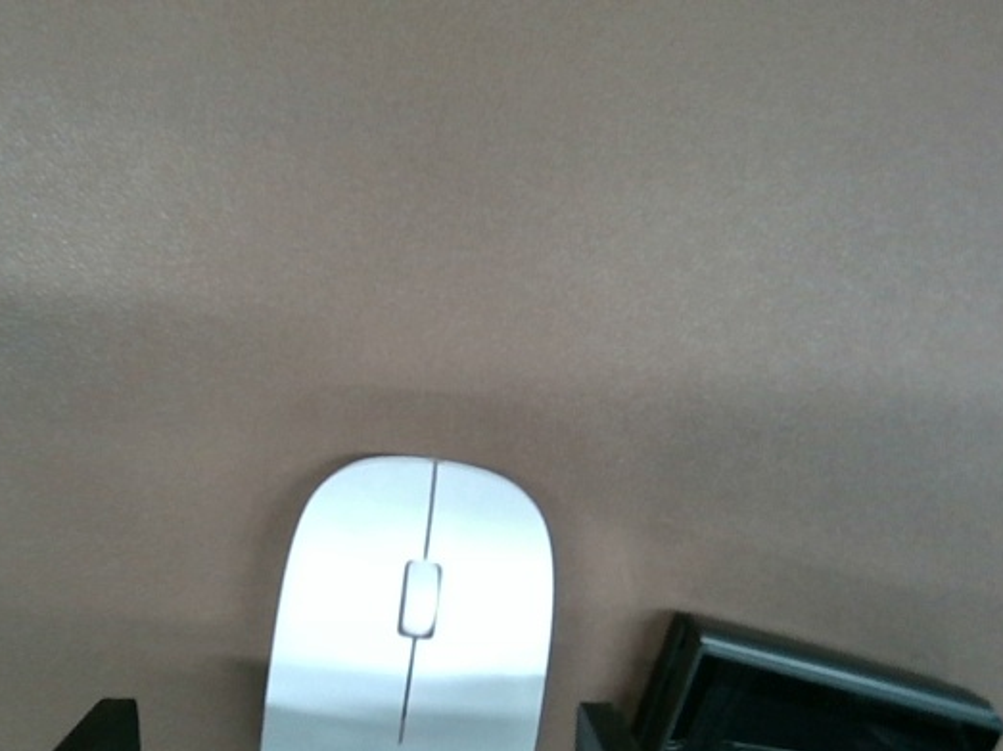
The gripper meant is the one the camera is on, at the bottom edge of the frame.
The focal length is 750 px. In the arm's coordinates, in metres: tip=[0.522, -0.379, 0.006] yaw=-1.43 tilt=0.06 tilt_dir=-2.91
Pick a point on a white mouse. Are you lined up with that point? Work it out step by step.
White mouse: pixel (409, 679)
Going straight down, the gripper lands at: (358, 748)
Error right in the image ≈ 0.012 m
Error up in the image ≈ 0.022 m
Image right, in the arm's axes = (cos(yaw), sin(yaw)) = (cos(-1.43), sin(-1.43)) = (0.140, -0.990)
Image up, in the arm's axes = (-sin(yaw), cos(yaw)) = (0.990, 0.140)
Move = error right × image right + error up × image up = 0.012 × (0.140, -0.990) + 0.022 × (0.990, 0.140) = (0.023, -0.009) m
Target = tip + move = (0.522, -0.379) + (0.023, -0.009) = (0.545, -0.388) m
Distance to move = √(0.023² + (-0.009)²) = 0.025 m
Lined up (within 0.02 m)? 0.025 ≥ 0.02, so no
